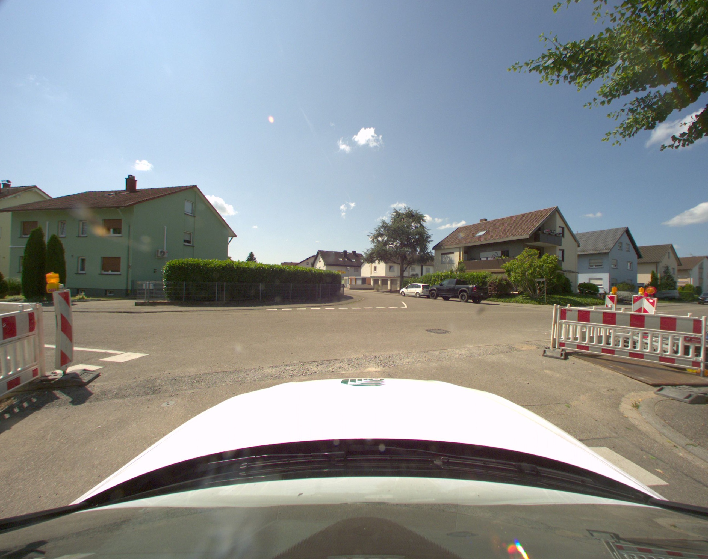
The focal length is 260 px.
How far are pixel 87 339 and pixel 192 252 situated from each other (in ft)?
67.5

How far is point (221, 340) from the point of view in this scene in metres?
6.18

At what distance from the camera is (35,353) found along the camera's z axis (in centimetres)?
350

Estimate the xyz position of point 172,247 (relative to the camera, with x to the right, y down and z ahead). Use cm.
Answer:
(-1553, -245, 2207)

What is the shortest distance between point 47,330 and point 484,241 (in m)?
35.0

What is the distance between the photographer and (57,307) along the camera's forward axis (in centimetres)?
352

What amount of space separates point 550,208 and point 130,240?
4074 cm

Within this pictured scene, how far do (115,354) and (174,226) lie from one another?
21231 millimetres

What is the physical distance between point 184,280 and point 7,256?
26937 mm

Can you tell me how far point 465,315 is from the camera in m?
11.7

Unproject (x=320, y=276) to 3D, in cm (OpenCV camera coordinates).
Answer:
(-299, -7, 2064)

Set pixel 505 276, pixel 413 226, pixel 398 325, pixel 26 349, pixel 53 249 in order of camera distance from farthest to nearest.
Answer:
pixel 413 226 → pixel 505 276 → pixel 53 249 → pixel 398 325 → pixel 26 349

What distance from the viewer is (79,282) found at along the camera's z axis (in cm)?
1973

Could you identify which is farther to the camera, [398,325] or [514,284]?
[514,284]

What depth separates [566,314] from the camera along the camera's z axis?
592cm

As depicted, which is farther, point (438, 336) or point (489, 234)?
point (489, 234)

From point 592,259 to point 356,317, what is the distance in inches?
1786

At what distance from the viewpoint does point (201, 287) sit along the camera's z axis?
47.8 feet

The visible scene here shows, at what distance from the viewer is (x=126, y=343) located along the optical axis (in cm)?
576

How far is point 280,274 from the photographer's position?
17.6 metres

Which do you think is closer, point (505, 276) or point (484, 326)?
point (484, 326)

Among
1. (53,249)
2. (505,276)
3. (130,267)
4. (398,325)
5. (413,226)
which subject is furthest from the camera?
(413,226)

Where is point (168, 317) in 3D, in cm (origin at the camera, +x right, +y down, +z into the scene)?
(-701, 142, 974)
